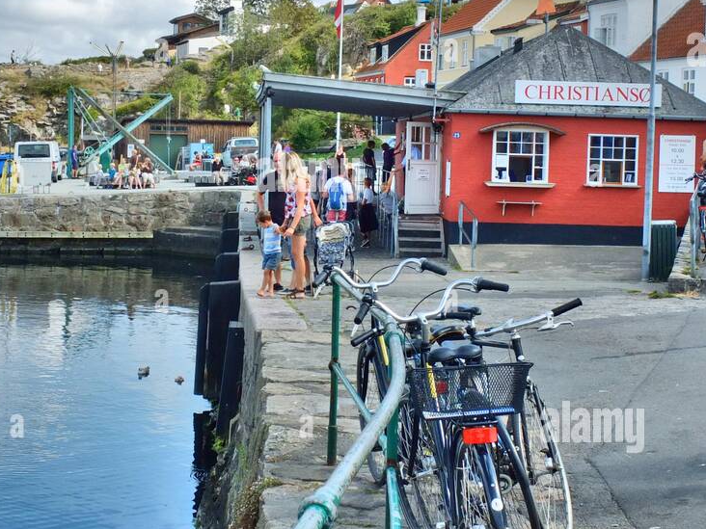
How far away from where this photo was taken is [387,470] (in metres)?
4.11

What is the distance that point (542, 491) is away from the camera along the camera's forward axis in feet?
19.5

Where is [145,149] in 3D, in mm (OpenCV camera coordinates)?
(-10992, -6067, 60933)

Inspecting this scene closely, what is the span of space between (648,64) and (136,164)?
81.1 ft

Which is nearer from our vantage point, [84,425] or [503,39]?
[84,425]

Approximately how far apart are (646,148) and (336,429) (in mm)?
20078

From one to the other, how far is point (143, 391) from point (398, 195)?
11.4 meters

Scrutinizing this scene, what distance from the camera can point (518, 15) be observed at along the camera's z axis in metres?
71.1

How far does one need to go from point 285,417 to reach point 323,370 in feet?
5.79

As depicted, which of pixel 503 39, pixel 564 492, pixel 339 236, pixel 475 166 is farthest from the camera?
pixel 503 39

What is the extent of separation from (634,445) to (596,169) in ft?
63.2

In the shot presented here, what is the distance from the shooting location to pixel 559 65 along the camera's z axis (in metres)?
26.8

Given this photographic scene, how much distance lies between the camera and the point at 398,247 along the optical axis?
84.0 ft

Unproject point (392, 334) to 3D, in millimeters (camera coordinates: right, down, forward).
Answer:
(163, 295, 4907)

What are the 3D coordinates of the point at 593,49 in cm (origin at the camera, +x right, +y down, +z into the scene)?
(561, -502, 2716)

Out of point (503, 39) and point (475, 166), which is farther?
point (503, 39)

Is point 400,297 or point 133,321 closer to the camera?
point 400,297

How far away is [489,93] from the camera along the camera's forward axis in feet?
85.2

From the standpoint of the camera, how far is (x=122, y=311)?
31.6 metres

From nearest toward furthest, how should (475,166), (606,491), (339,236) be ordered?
(606,491) → (339,236) → (475,166)

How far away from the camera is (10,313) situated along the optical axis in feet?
101

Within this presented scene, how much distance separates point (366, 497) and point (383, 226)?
69.5 ft

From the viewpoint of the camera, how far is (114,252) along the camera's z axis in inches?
1791
